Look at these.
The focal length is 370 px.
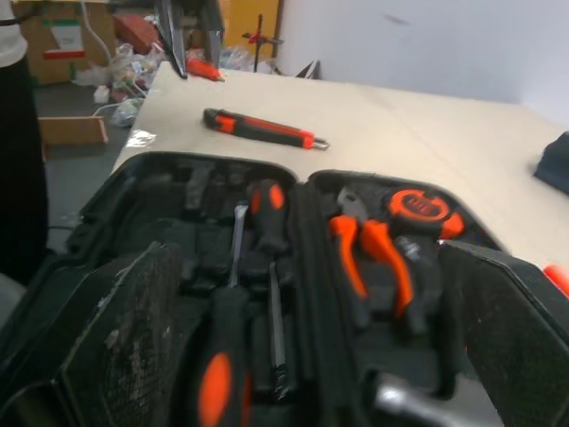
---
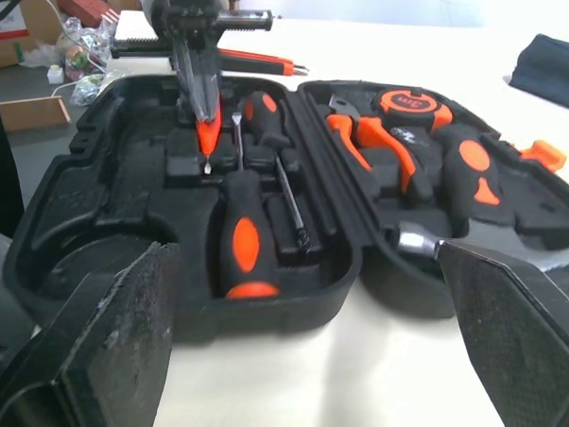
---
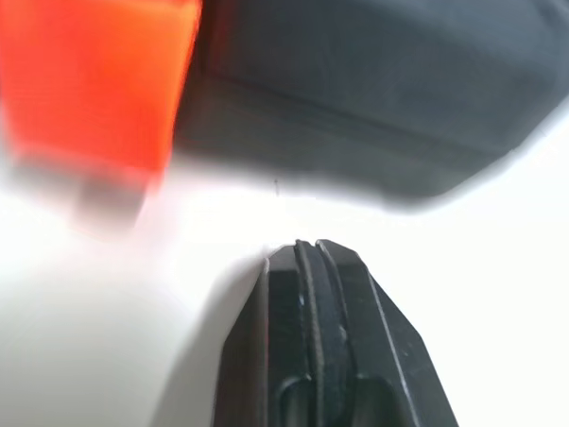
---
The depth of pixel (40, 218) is 8.5 cm.
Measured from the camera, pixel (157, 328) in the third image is 8.4 cm away.
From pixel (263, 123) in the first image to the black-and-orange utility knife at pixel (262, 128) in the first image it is 0.8 cm.
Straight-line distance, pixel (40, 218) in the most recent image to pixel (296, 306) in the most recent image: 6.3 cm.
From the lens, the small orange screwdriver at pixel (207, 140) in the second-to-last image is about 24.7 cm away.
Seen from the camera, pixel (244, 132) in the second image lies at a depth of 27.4 cm.
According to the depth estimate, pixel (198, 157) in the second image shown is 23.0 cm from the camera.
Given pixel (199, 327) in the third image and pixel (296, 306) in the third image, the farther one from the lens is pixel (199, 327) in the third image.
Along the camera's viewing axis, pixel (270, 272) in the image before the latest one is 16.1 cm out.
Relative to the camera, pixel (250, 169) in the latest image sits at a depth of 11.0 cm.
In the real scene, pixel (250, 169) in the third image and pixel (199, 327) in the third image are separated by 4.7 cm, point to point.
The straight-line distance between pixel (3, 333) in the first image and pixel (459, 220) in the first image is 30.8 cm.
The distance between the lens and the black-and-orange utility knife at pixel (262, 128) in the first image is 45.4 cm.
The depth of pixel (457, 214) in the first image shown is 31.5 cm.
